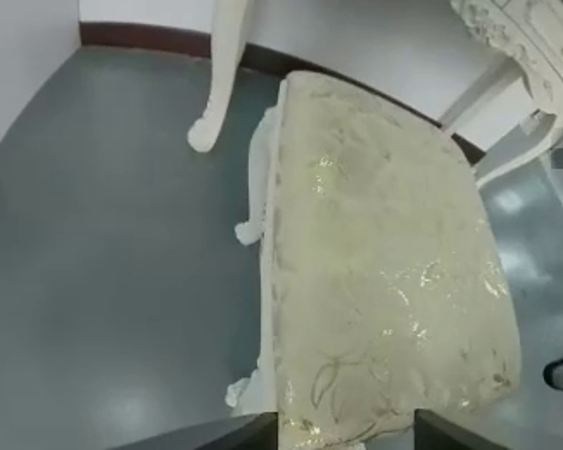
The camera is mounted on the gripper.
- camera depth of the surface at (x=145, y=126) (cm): 74.2
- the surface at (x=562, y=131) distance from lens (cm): 53.1
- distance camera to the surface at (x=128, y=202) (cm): 61.0
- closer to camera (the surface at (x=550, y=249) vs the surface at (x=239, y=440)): surface at (x=239, y=440)
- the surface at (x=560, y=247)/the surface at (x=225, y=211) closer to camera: surface at (x=225, y=211)
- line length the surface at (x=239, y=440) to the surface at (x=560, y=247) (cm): 331.1
